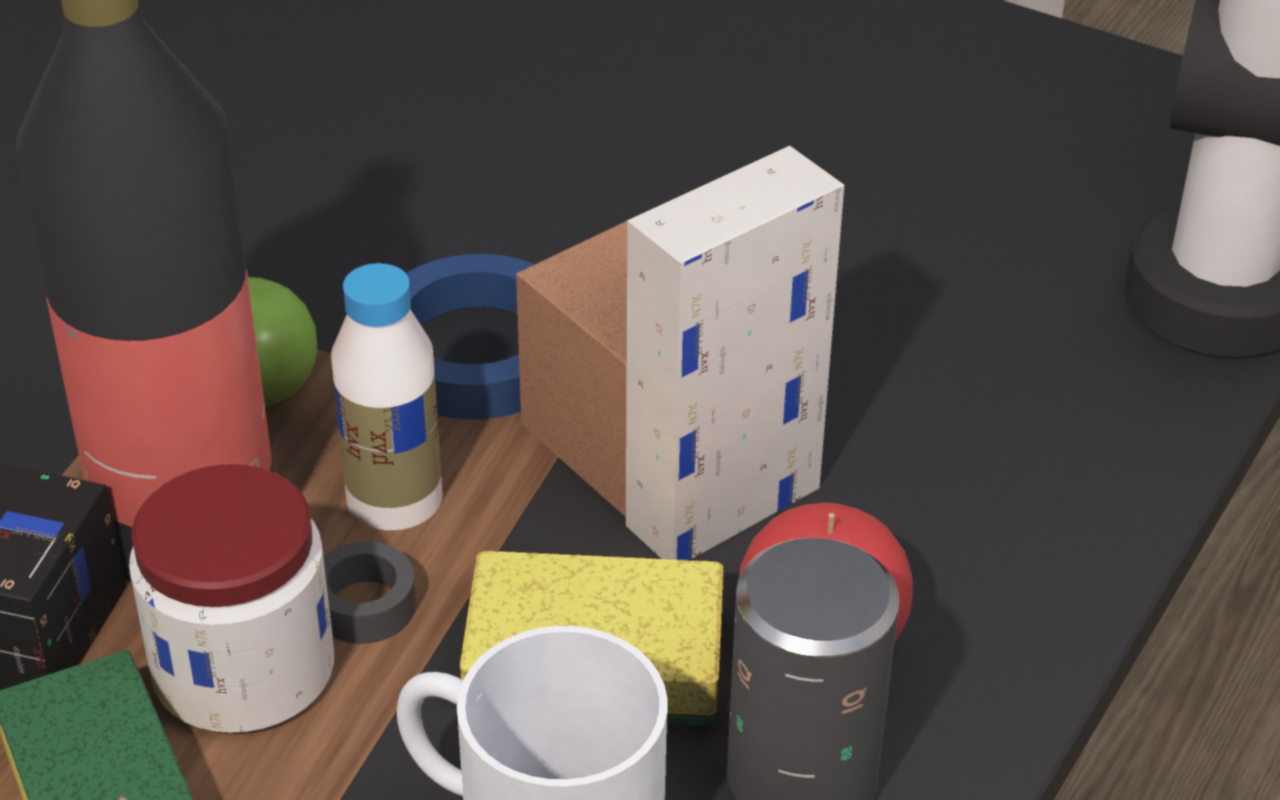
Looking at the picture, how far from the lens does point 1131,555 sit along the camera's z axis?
1.133 metres

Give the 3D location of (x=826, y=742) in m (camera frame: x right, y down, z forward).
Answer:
(0.077, 0.141, 0.960)

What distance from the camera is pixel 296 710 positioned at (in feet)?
3.424

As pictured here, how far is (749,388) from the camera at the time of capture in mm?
1081

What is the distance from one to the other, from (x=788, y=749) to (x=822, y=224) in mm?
238

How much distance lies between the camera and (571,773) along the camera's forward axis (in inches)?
40.04

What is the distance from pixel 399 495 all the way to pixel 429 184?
0.285m

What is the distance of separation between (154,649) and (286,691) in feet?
0.198

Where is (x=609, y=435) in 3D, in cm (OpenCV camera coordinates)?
(-1.5, 1.7, 112.5)

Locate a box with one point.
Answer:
(729, 352)

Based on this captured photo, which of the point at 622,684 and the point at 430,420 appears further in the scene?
the point at 430,420

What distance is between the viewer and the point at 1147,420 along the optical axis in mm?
1206

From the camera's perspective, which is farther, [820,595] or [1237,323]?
[1237,323]

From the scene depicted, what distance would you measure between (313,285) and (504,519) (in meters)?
0.215

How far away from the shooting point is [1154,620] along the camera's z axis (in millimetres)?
1125

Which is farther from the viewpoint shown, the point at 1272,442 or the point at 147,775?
the point at 1272,442

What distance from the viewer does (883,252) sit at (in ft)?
4.296

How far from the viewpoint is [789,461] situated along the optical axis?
3.725 feet
